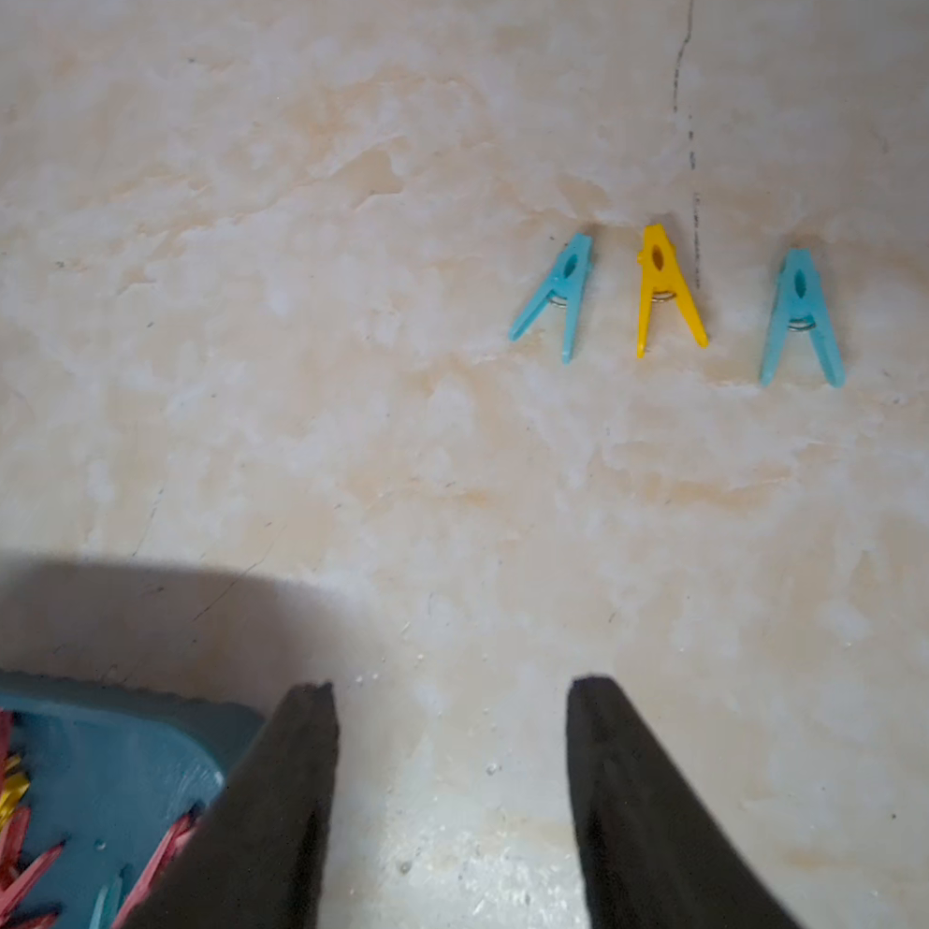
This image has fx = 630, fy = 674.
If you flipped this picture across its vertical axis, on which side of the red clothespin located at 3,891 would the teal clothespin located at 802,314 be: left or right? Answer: left
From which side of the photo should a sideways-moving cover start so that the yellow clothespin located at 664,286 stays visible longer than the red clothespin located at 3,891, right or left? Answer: left
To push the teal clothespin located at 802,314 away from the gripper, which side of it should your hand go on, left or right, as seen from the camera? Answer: left
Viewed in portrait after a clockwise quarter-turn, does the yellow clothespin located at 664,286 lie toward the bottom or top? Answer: bottom
